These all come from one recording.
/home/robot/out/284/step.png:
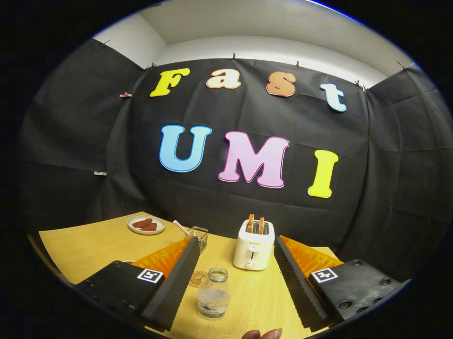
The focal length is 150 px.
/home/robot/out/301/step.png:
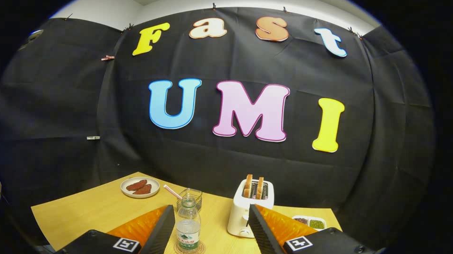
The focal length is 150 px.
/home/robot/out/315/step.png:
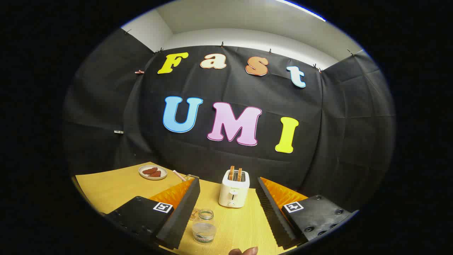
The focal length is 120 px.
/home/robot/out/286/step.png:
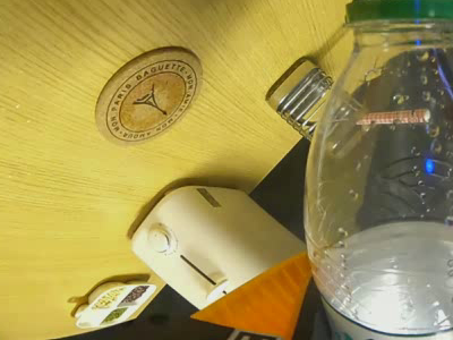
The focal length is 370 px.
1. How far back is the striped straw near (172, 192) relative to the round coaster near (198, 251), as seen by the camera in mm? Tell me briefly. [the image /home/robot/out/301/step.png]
About 169 millimeters.
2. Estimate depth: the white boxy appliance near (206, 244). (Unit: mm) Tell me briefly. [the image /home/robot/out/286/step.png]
398 millimeters from the camera.
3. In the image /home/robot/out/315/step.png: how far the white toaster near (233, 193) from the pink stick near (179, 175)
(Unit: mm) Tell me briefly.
approx 273 millimeters
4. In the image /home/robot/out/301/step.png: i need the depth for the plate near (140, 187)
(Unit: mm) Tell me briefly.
It's roughly 618 millimeters from the lens.
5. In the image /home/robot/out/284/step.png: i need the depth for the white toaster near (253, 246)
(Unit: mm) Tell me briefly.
I'd say 420 millimeters.
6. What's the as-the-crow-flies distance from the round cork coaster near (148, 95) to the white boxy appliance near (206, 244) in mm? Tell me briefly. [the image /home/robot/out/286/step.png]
Estimated: 190 millimeters.
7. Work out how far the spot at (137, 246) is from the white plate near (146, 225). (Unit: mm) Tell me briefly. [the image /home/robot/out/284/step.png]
Straight line: 203 millimeters.
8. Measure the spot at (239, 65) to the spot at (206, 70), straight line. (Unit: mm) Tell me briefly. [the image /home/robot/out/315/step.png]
Looks like 276 millimeters.
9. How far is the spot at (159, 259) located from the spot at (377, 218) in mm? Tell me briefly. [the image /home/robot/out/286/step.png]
About 369 millimeters, straight-line.
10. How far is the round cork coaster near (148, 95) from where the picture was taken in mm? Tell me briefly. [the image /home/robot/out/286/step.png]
Close to 288 millimeters.
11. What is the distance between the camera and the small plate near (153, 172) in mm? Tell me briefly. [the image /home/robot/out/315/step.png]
Roughly 605 millimeters from the viewpoint.
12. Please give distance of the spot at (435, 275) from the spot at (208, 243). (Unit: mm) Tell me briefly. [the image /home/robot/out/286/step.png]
The distance is about 331 millimeters.
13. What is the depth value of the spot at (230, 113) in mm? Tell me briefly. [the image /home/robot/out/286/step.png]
Looks like 407 millimeters.
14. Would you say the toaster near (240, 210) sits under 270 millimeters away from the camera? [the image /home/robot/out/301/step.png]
No
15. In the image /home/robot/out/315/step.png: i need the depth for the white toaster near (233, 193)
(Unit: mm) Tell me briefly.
Looks like 418 millimeters.
